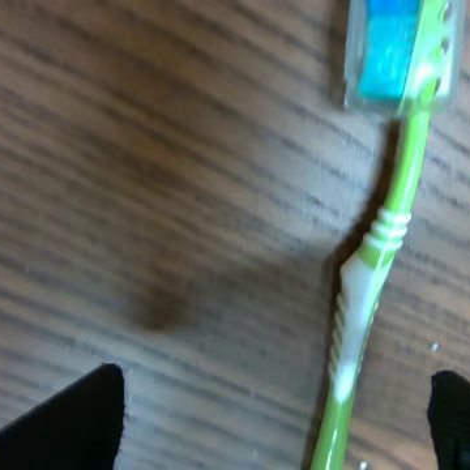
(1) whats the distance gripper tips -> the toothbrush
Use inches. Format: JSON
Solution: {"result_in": 3.3}
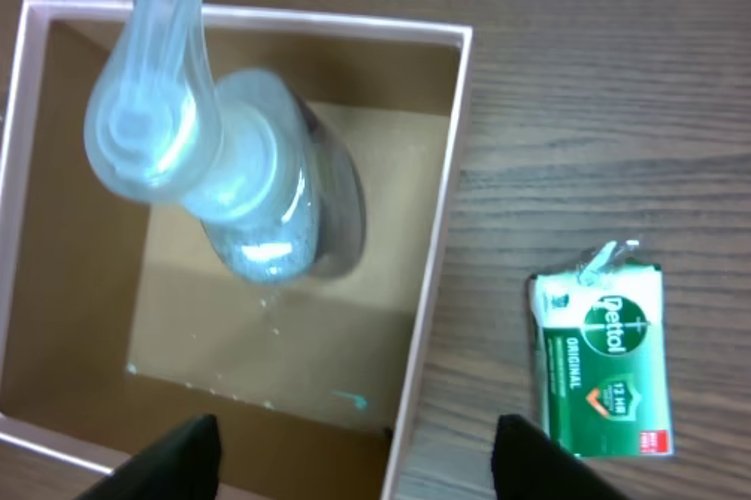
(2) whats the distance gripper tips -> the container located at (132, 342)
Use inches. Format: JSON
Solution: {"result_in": 9.9}
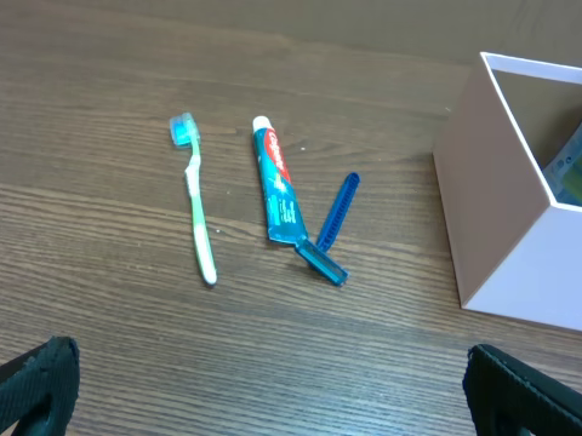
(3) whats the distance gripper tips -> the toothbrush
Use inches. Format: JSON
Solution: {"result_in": 12.2}
